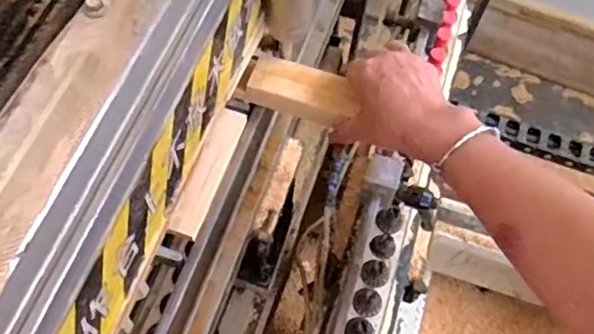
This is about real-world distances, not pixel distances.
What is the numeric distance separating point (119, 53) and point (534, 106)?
1560 millimetres

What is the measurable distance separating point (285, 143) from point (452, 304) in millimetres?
835

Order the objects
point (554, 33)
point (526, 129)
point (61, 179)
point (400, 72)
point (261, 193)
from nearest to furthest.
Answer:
point (61, 179)
point (400, 72)
point (261, 193)
point (526, 129)
point (554, 33)

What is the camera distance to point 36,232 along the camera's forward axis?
24.3cm

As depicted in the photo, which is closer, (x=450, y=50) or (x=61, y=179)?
(x=61, y=179)

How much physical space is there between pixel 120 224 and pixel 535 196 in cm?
26.0

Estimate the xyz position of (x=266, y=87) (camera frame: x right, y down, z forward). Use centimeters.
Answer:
(-2.9, -7.4, 53.0)

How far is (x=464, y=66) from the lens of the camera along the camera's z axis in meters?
1.656

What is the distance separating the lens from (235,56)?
1.485ft

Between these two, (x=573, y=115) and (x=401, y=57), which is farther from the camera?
(x=573, y=115)

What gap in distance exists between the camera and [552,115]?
1611 mm

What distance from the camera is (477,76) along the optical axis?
164.0 centimetres

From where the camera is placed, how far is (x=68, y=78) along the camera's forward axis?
0.859ft

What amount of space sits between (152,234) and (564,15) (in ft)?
4.547

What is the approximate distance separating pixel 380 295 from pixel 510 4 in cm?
118.8

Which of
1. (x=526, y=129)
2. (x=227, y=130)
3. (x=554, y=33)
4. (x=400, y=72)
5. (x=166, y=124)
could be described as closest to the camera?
(x=166, y=124)

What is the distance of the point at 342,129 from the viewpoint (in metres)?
0.521

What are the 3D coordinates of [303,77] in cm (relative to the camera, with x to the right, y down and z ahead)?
(0.6, -8.4, 53.0)

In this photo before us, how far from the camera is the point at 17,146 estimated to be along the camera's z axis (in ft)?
0.807

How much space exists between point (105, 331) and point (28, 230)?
0.141 m

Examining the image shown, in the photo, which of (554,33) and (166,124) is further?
(554,33)

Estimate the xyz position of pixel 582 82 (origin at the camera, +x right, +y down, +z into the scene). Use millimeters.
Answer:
(791, -235, 1577)

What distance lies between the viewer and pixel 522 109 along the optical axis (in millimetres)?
1638
